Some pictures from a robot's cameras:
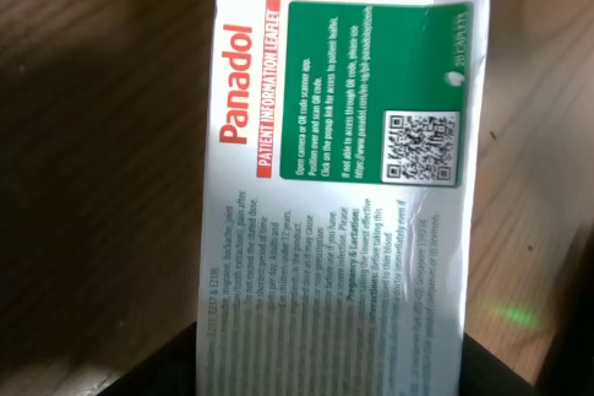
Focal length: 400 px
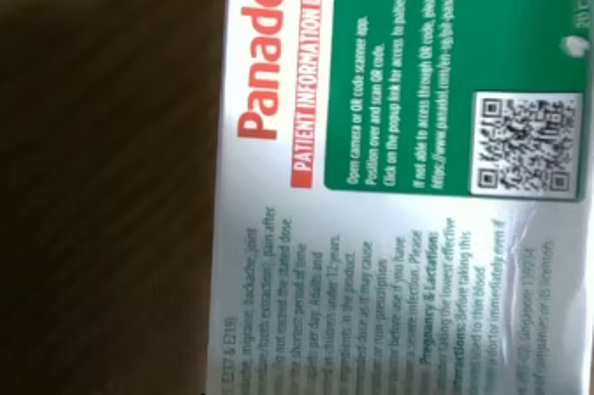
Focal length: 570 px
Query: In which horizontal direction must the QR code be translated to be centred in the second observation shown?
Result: left
